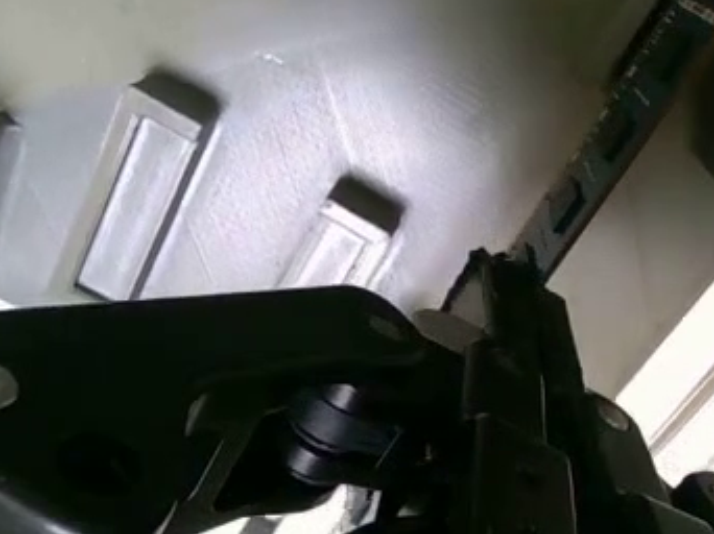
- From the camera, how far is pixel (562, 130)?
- Approximately 0.183 meters.
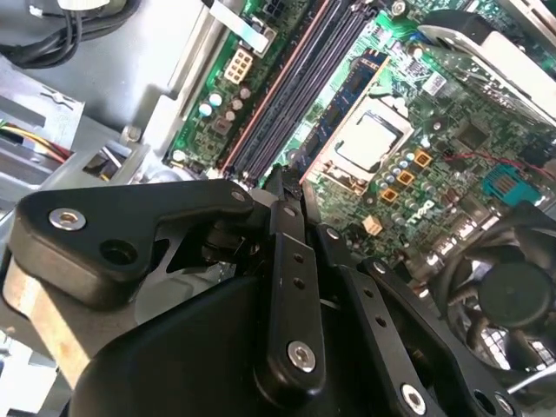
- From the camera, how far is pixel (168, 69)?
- Approximately 0.235 meters.
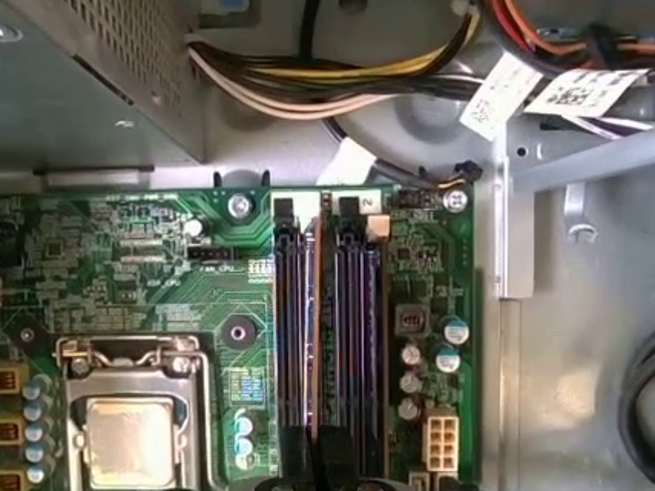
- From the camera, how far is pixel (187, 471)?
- Approximately 0.202 meters.
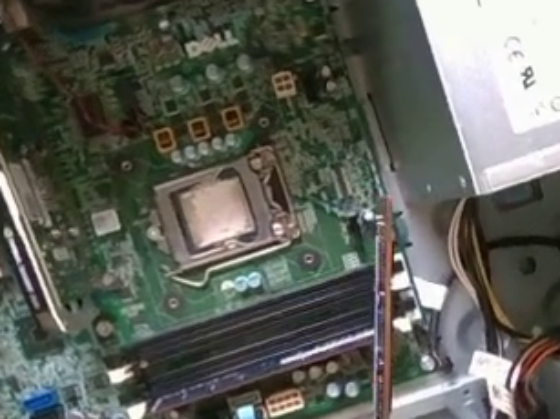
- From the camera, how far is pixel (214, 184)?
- Approximately 0.379 meters.
